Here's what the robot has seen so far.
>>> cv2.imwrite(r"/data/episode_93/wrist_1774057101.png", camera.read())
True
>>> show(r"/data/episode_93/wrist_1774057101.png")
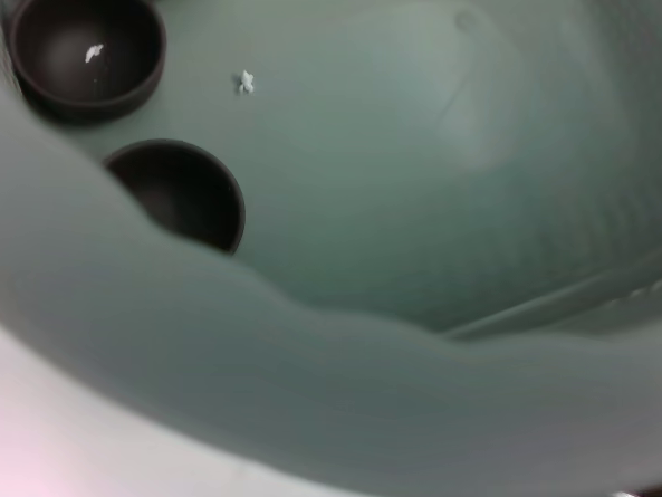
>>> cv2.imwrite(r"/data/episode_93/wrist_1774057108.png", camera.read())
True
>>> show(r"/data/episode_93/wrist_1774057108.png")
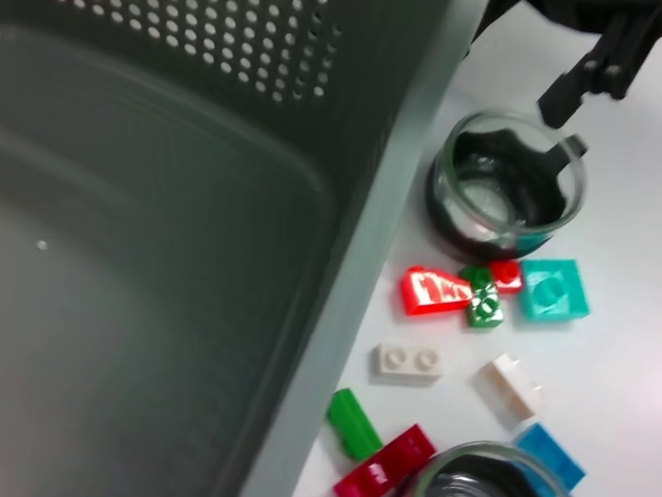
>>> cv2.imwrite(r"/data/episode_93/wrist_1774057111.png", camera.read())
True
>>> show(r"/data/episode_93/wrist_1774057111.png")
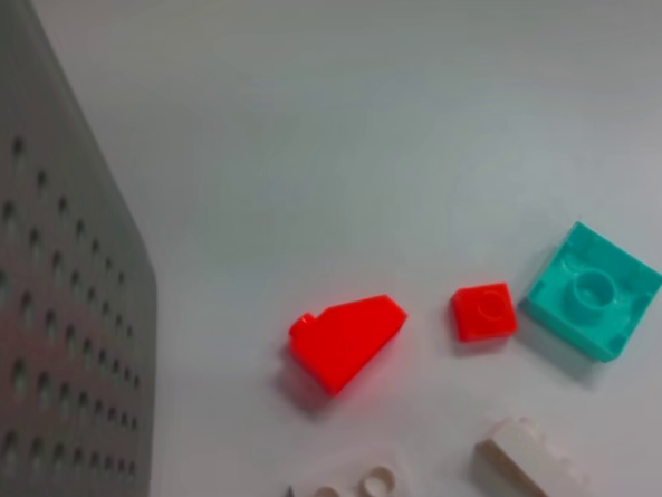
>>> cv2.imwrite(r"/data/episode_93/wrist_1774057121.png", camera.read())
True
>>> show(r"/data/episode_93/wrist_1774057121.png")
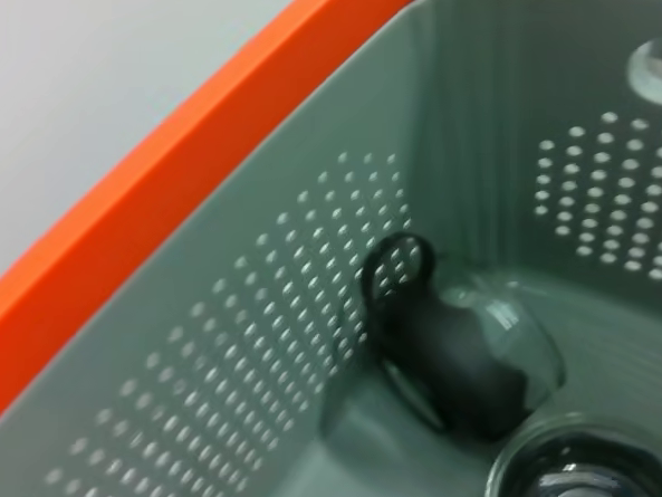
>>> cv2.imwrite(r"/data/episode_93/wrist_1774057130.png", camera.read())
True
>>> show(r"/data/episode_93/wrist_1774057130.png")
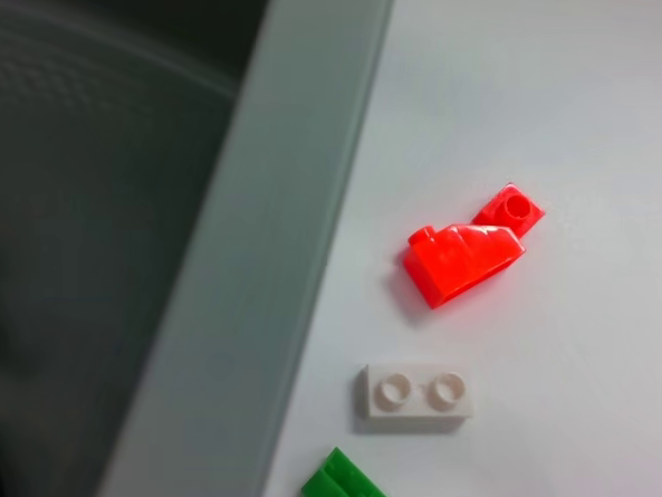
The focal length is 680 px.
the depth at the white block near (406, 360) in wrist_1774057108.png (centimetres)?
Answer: 32.9
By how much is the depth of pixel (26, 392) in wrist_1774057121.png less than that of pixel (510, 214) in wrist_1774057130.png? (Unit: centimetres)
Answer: 5.6
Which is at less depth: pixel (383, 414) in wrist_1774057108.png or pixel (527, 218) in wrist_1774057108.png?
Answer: pixel (383, 414) in wrist_1774057108.png
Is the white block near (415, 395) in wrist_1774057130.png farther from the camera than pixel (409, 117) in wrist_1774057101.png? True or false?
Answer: False
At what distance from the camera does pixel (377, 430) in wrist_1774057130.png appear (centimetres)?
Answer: 20.6
